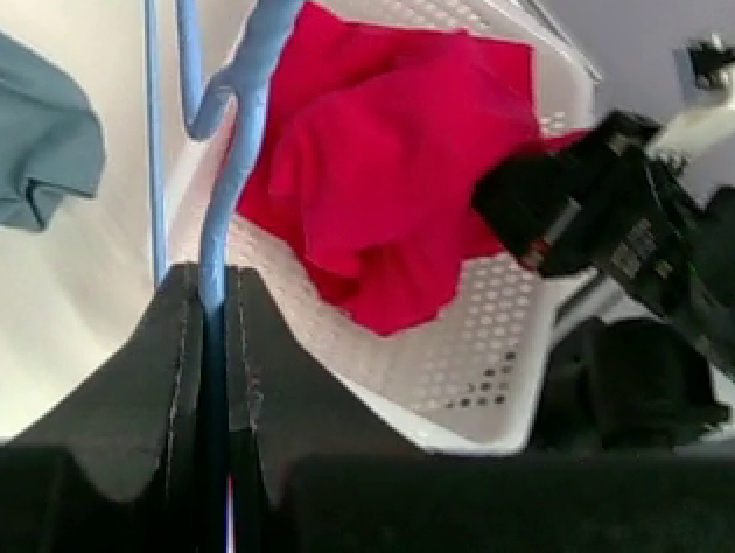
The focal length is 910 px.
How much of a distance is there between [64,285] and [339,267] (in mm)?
181

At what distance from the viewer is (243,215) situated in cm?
63.5

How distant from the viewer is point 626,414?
619 millimetres

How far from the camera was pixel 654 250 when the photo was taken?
0.494m

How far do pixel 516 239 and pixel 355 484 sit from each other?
51.7 cm

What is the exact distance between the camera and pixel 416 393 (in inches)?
26.54

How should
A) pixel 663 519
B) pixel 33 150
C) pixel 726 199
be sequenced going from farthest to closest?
1. pixel 33 150
2. pixel 726 199
3. pixel 663 519

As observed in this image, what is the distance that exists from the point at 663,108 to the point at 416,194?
0.407 m

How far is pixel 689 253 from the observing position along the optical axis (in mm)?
480

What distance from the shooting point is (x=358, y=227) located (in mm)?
585

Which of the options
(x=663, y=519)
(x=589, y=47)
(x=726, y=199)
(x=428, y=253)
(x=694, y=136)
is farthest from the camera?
(x=589, y=47)

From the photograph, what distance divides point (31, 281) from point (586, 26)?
1.905 ft

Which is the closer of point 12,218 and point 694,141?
point 694,141

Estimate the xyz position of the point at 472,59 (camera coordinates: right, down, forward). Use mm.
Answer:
(69, -144, 606)

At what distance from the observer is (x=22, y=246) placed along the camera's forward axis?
557mm

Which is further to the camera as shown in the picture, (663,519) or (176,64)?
(176,64)

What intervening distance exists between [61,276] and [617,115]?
13.58 inches

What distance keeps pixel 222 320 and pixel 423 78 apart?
1.567 ft

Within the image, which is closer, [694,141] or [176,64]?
[694,141]

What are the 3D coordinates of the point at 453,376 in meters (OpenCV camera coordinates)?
(0.058, 0.069, 0.666)

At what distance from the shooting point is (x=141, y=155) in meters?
0.620

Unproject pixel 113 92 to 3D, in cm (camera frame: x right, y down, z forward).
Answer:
(-18.1, -13.1, 62.4)

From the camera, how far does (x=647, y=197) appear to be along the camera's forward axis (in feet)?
1.618
